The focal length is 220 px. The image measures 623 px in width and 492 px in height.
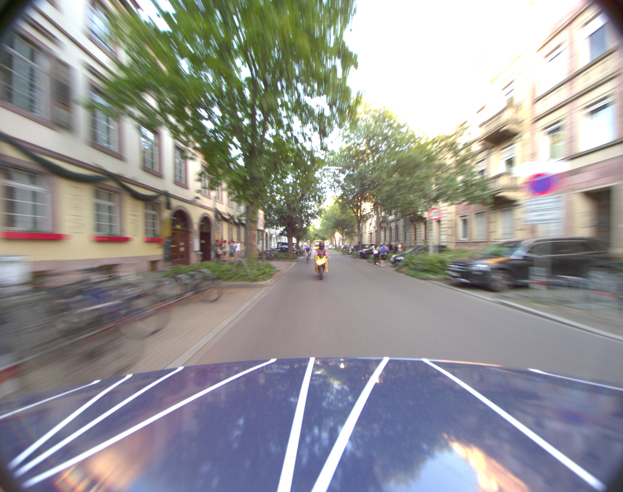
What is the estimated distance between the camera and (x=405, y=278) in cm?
1082

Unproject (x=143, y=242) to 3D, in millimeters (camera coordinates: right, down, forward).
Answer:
(-8230, -293, 10655)

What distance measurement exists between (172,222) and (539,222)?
18.1 metres

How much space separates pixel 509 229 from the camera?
41.9 feet

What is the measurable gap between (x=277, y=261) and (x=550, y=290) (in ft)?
58.1

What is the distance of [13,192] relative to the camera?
6.30 m

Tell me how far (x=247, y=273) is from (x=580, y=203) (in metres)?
14.5

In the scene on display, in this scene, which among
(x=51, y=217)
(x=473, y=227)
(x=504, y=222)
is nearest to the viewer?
(x=51, y=217)

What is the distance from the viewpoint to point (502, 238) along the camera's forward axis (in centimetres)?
1319

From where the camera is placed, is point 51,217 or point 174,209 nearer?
point 51,217

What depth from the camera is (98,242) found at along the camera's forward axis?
8293 millimetres

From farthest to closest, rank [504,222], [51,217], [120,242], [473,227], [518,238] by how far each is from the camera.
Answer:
[473,227] > [504,222] > [518,238] > [120,242] > [51,217]

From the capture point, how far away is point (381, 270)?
14.4 metres

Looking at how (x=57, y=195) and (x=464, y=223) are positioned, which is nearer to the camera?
(x=57, y=195)

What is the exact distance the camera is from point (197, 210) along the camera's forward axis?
51.7ft

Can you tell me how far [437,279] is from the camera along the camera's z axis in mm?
9101

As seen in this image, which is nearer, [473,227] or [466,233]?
[473,227]

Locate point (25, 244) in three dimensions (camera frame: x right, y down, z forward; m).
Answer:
(-8.17, -0.12, 6.21)

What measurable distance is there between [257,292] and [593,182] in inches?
555

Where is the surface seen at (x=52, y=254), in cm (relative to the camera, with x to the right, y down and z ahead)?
(-839, 20, 705)

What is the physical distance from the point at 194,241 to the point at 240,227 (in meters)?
9.66

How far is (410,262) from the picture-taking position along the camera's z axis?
1163 cm

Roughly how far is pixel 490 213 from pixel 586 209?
185 inches
